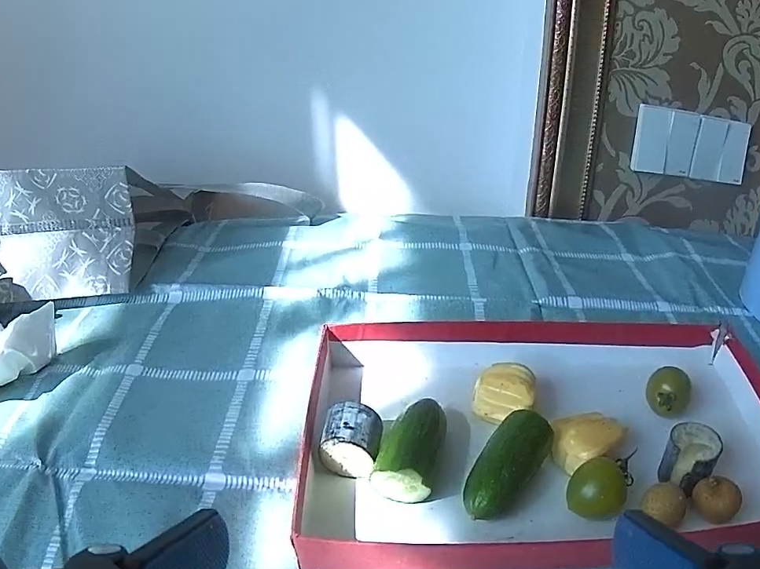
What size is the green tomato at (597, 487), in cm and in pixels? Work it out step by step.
Real span ≈ 3.5 cm
Endpoints: (592, 519), (602, 457)
Apparent span = √((602 − 592)² + (519 − 457)²) = 63 px
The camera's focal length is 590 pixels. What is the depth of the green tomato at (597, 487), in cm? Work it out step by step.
Depth = focal length × real span ÷ apparent span = 590 × 3.5 ÷ 63 = 32.8 cm
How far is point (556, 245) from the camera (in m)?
0.61
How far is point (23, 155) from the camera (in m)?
0.68
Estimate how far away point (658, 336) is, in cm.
43.0
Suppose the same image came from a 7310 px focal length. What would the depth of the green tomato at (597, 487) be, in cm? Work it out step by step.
Depth = focal length × real span ÷ apparent span = 7310 × 3.5 ÷ 63 = 406.1 cm
